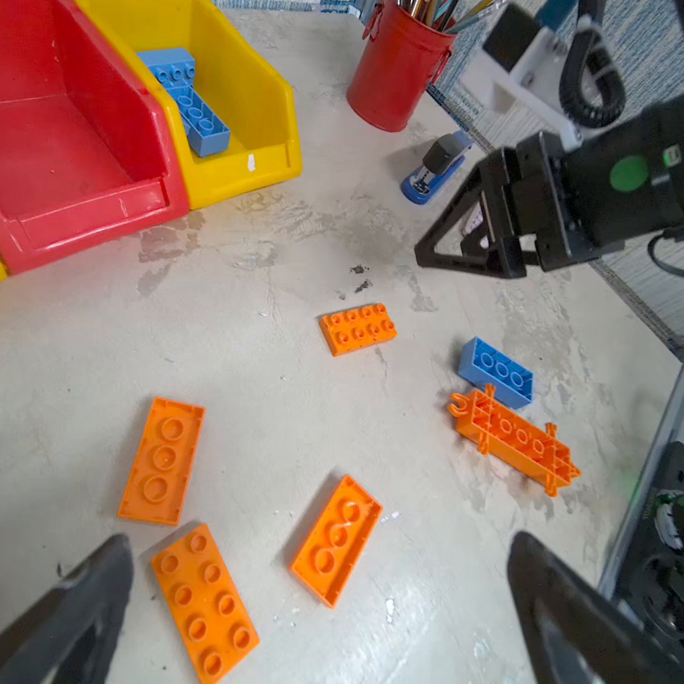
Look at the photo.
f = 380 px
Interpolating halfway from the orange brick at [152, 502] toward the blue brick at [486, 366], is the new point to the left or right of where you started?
Right
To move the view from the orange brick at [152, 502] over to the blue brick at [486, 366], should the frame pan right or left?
Right
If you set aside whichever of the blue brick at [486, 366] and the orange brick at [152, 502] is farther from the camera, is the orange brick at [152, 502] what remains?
Yes
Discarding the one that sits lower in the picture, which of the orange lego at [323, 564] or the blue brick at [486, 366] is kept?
The blue brick
